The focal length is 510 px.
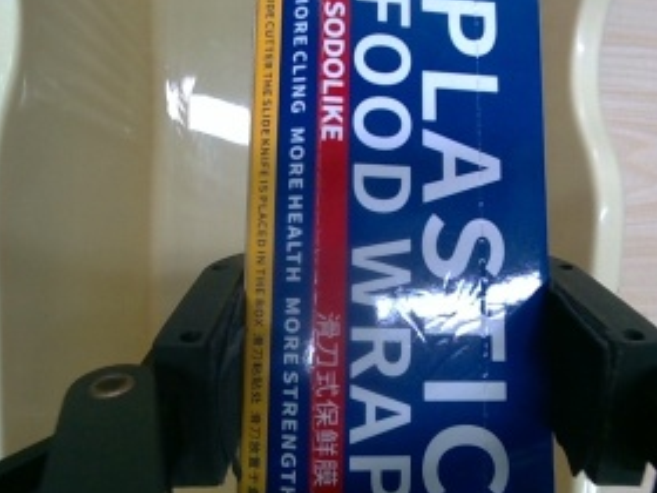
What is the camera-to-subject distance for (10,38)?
0.121 metres

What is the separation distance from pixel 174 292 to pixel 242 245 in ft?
0.140

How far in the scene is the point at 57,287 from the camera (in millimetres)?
153

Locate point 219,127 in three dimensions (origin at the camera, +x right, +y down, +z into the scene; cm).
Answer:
(-5.6, -6.1, 26.4)

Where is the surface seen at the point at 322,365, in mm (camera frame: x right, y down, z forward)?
(-1, 20, 85)

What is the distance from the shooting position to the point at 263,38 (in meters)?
0.095

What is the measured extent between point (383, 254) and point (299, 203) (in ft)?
0.057

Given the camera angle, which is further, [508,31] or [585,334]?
[508,31]

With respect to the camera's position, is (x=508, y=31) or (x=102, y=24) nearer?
(x=508, y=31)

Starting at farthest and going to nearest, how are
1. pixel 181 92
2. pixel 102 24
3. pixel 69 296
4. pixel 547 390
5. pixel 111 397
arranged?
pixel 181 92 → pixel 102 24 → pixel 69 296 → pixel 547 390 → pixel 111 397

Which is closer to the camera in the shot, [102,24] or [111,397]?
[111,397]

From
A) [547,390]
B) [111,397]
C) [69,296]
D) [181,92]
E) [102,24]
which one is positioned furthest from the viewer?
[181,92]

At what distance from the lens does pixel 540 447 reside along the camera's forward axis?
3.37 inches

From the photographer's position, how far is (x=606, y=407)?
72mm

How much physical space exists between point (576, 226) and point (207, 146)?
0.604 ft

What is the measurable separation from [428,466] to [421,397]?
0.037 ft

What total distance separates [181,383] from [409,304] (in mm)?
40

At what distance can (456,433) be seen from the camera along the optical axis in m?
0.085

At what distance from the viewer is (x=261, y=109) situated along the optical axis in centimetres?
9.3

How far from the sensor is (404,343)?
87mm

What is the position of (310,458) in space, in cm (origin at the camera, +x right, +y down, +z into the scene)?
(-0.3, 3.5, 8.3)

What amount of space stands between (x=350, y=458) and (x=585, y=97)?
0.124m

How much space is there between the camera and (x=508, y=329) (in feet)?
0.291
